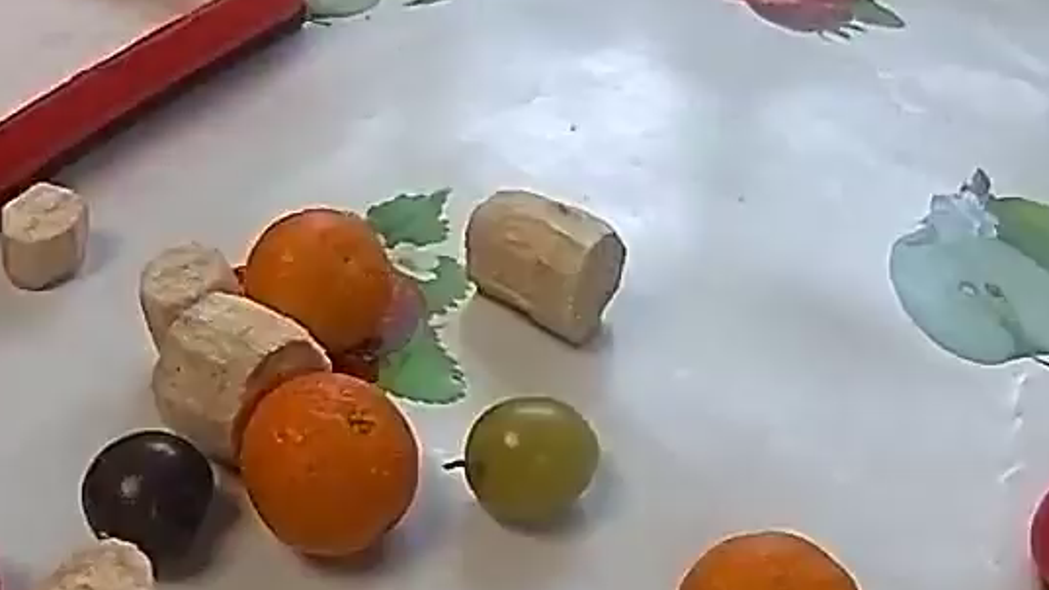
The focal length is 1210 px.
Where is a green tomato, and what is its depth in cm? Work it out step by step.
Location: (534, 458)
Endpoints: (492, 516), (566, 405)
Size in the image = √((566 - 492)² + (516 - 405)²) = 133 px
Real size ≈ 2.7 cm
Distance = focal length · real size / size in the image = 1210 · 2.7 / 133 = 24.6 cm
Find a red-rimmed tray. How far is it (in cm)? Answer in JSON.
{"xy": [112, 88], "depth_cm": 32.2}
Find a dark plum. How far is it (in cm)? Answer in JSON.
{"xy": [149, 495], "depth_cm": 22.5}
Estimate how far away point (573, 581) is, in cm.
24.7
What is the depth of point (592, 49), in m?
0.392
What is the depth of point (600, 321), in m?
0.300
